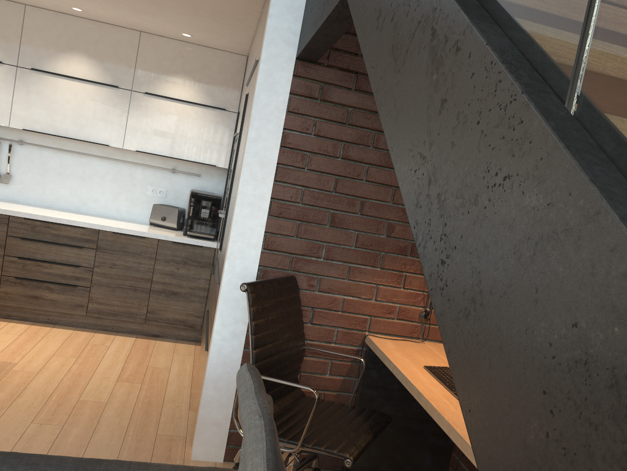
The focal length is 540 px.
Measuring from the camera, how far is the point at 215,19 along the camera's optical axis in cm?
359

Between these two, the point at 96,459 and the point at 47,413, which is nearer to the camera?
the point at 96,459

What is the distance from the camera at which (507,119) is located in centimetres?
57

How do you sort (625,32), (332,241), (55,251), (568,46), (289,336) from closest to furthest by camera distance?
(625,32), (568,46), (289,336), (332,241), (55,251)

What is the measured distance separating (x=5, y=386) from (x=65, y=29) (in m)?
2.72

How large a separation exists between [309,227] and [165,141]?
2.30m

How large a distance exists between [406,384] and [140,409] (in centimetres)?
171

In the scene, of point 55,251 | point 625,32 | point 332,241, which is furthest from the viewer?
point 55,251

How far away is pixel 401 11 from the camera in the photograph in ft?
3.32

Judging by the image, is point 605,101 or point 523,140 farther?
point 523,140

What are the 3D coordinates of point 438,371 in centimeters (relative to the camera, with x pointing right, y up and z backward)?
(53, -58, -230)

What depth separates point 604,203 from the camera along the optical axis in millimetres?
413

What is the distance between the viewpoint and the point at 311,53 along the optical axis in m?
2.40

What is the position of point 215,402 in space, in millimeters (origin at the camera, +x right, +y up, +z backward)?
(-480, -818, -2671)

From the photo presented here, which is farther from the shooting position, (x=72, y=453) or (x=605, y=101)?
(x=72, y=453)

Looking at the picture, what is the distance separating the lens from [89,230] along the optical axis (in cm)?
419

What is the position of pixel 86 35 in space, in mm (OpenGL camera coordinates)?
(-1784, 1568, -4271)

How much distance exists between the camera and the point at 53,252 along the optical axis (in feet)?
13.7

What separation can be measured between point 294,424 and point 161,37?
133 inches

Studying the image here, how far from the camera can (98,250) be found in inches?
166

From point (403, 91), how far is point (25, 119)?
13.7 ft

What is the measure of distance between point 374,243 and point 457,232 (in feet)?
6.85

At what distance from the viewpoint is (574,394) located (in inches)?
16.2
